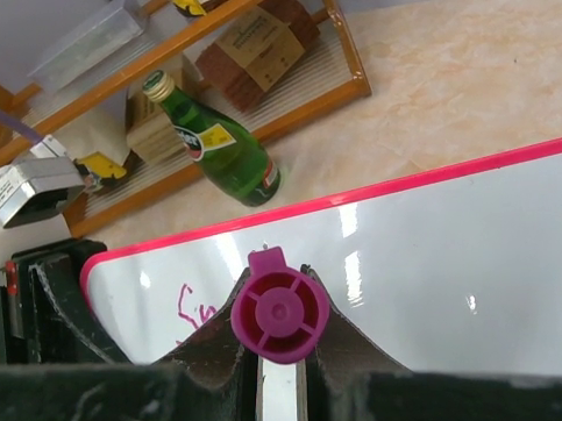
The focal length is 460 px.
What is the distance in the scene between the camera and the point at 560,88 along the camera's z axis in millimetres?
412

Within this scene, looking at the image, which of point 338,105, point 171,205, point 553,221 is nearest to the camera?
point 553,221

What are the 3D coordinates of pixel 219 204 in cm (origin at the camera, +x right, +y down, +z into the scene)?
(-7.8, -0.8, 58.1)

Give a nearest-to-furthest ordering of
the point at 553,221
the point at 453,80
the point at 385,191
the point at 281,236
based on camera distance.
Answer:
the point at 553,221, the point at 385,191, the point at 281,236, the point at 453,80

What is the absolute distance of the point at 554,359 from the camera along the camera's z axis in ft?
0.582

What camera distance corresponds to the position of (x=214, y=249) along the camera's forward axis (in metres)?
0.247

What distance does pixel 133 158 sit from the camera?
0.693m

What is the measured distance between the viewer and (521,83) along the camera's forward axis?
43.7cm

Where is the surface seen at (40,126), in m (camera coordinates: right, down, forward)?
(-0.305, -0.107, 0.585)

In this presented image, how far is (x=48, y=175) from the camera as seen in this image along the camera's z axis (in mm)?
275

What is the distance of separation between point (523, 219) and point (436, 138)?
29.7 cm

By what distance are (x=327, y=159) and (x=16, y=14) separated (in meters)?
0.552

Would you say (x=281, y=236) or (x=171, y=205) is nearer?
(x=281, y=236)

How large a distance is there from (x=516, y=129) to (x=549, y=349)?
29.3 cm

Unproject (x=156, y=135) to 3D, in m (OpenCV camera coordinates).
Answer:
(-0.168, -0.101, 0.623)

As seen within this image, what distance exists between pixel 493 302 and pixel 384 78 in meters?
0.405

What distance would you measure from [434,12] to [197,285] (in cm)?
47.4

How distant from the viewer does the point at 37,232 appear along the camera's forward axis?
29.8 centimetres

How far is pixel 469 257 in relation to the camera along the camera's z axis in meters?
0.188

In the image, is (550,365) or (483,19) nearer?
(550,365)

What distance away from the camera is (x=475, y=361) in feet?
0.633

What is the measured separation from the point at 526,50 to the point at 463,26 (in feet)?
0.291

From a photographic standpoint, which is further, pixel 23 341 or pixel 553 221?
pixel 23 341
